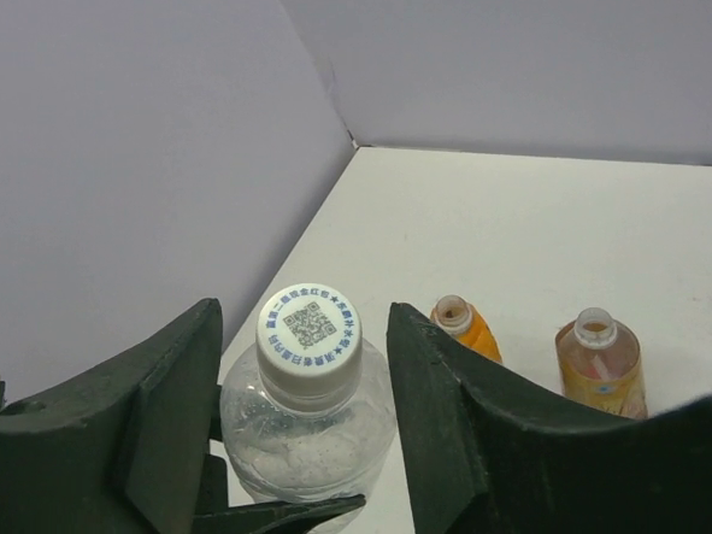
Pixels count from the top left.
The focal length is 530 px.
**Does the white cap @ column 307, row 323 measure narrower than 2 inches?**
yep

**To reach where the orange bottle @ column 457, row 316 sits, must the white cap @ column 307, row 323 move closer to the camera or farther from the camera?**
farther

**For the white cap @ column 307, row 323 to end up at the orange bottle, does it shift right or left?**
right

